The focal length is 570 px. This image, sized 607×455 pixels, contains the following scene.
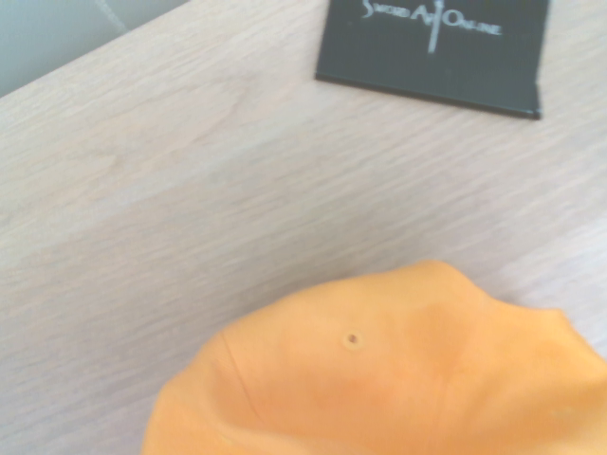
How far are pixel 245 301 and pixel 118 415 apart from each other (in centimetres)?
8.2

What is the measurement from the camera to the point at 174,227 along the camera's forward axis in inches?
11.34

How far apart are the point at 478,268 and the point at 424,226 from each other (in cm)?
3.2

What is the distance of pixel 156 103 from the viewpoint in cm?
29.7

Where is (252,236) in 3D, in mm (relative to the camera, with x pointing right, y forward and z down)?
(-26, 284, 7)

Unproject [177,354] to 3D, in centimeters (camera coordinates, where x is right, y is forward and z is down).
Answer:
(-6.2, 28.3, 6.5)

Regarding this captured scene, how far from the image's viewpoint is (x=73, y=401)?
0.285 metres

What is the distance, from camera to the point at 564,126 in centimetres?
27.3

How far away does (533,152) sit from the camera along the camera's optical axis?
0.273 meters

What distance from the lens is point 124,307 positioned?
287mm

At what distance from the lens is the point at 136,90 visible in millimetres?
300

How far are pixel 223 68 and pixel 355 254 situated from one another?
11.6 centimetres

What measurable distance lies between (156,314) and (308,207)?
9.2 centimetres

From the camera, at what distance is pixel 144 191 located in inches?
11.48

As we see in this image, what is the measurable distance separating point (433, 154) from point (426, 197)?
0.021m

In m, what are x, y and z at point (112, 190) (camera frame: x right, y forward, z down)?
(-0.098, 0.294, -0.016)

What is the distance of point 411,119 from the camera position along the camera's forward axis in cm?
28.0

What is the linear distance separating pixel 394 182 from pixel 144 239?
127 millimetres
